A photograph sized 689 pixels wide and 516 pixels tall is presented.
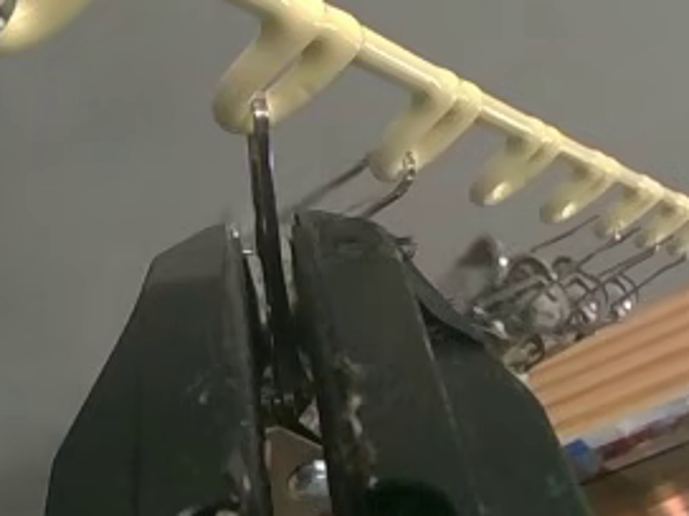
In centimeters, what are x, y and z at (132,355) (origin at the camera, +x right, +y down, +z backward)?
(-1.7, 0.8, -7.8)

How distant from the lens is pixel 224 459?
2.72 inches

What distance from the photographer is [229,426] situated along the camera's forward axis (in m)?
0.071

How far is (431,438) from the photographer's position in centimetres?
6.9

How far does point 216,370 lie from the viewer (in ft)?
0.248

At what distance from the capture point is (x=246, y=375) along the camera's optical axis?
0.249 ft

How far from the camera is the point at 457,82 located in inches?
7.65

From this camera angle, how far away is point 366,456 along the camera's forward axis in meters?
0.067

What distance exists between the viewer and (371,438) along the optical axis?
0.223 ft

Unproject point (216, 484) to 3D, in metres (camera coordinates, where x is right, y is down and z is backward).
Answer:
(-0.009, 0.015, -0.068)

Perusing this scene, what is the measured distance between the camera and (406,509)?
6.6 centimetres
